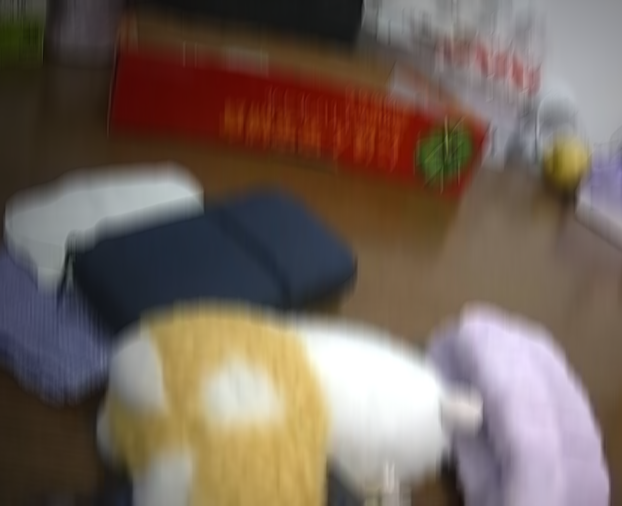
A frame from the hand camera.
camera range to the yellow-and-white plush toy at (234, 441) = 120 mm.
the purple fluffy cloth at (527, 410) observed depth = 192 mm.
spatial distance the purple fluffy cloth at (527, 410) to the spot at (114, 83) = 361 mm.
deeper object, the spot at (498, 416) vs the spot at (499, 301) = The spot at (499, 301).
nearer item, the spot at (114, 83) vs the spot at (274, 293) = The spot at (274, 293).
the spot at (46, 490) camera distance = 150 mm.
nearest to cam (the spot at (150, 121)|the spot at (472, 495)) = The spot at (472, 495).
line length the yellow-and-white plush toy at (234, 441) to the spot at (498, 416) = 114 mm.
